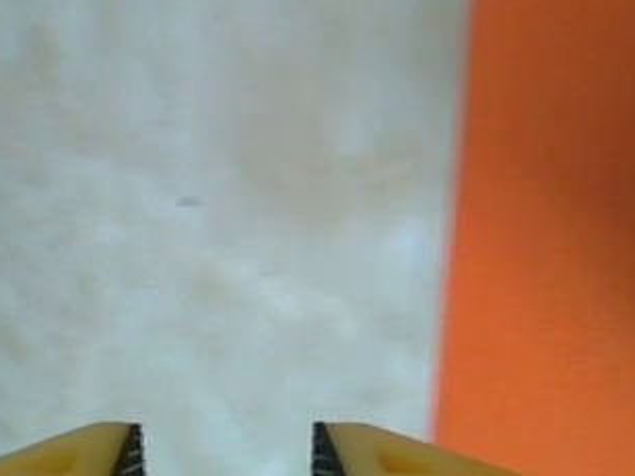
Q: Camera-to-point at (x=421, y=137) range in centimeters?
A: Approximately 16.1 centimeters.
Q: Estimate the distance between the camera and the point at (x=260, y=322). [centimeters]
A: Around 20.1 centimeters.
Q: Depth estimate for the point at (x=184, y=277), please. [centimeters]
A: 22.0 centimeters.
